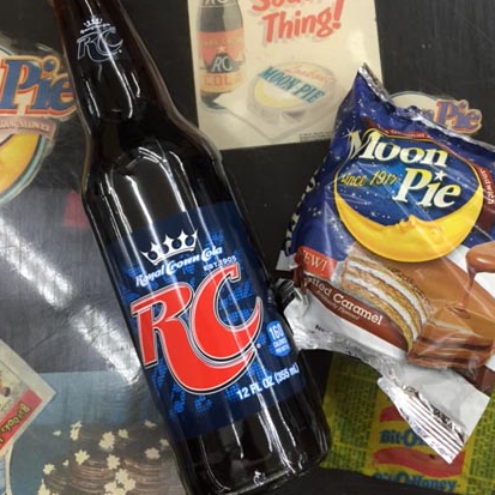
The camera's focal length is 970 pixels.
(1) Compare the depth of the printed advertisement card seen at (278, 29) and the bottle label seen at (204, 320). Which is farther? Format: JSON
Solution: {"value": "printed advertisement card"}
(2) How far does the camera sit from the bottle neck, in cm? Format: JSON
Solution: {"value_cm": 46.2}
(3) what's the real distance the bottle label seen at (204, 320) to the bottle neck seen at (101, 46)
[cm] Format: JSON
Solution: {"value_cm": 13.8}
(4) Estimate the camera's range to the point at (233, 47). [cm] Format: JSON
Solution: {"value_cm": 54.1}
